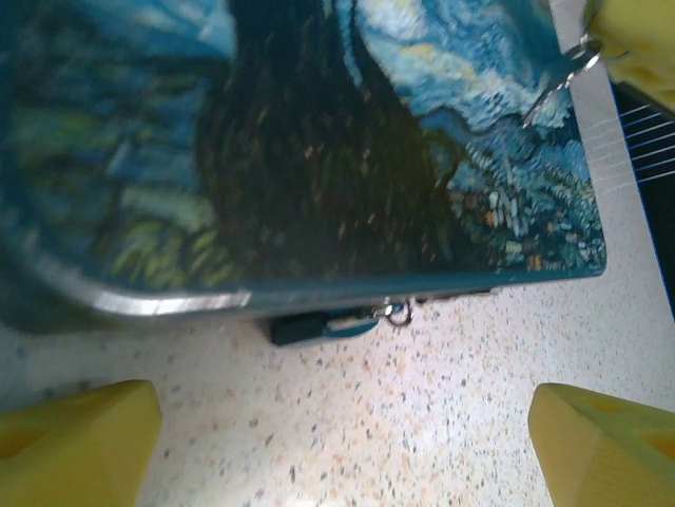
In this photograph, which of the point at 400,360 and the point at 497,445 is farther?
the point at 497,445

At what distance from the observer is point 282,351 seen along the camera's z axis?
0.135 metres

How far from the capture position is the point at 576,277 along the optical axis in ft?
0.393

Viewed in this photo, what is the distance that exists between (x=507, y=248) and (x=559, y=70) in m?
0.080

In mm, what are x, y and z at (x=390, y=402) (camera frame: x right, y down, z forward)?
(21, 60, 163)

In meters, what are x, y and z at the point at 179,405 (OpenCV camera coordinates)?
(-0.042, 0.041, 0.110)

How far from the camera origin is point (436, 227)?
2.89 inches

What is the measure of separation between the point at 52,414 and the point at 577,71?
0.162 m

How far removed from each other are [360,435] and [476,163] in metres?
0.107

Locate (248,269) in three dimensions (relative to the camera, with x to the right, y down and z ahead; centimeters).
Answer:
(-1.0, 0.2, 4.7)

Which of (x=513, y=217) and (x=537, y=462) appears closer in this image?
(x=513, y=217)

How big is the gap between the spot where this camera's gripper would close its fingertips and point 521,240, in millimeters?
57

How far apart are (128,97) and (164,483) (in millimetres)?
99

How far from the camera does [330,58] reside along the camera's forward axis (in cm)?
6.5

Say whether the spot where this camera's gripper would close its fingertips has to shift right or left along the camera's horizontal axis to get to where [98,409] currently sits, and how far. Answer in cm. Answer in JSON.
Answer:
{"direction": "left", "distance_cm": 4.5}

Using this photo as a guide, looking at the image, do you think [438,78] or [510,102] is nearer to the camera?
[438,78]

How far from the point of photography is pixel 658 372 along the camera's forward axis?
450 millimetres

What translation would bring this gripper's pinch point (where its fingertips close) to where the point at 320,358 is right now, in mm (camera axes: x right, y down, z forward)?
(-7, 3, 52)

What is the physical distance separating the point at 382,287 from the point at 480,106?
6.1 centimetres

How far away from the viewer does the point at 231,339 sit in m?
0.124

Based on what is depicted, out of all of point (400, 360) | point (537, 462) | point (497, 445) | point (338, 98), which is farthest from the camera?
point (537, 462)

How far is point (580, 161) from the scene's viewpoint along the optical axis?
0.474 ft

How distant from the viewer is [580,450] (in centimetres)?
7.4

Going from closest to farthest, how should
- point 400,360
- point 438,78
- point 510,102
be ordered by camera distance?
point 438,78 < point 510,102 < point 400,360

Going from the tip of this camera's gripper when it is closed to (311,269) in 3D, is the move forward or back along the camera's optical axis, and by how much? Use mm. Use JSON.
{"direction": "back", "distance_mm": 41}

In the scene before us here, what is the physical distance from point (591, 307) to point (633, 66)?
0.285 meters

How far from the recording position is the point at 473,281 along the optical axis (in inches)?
3.15
